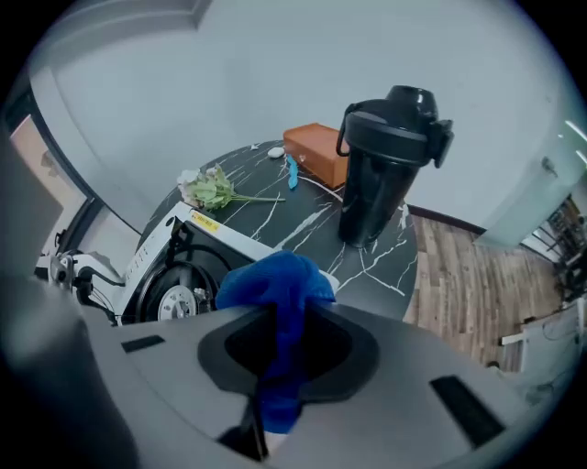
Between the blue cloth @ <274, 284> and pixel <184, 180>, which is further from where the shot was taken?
pixel <184, 180>

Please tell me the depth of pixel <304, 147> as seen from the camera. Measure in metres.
0.324 m

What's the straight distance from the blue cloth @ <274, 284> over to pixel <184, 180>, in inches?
14.1 in

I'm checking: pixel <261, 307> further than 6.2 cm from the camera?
yes

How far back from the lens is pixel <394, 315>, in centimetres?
15.8 cm

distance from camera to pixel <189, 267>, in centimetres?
14.8 cm

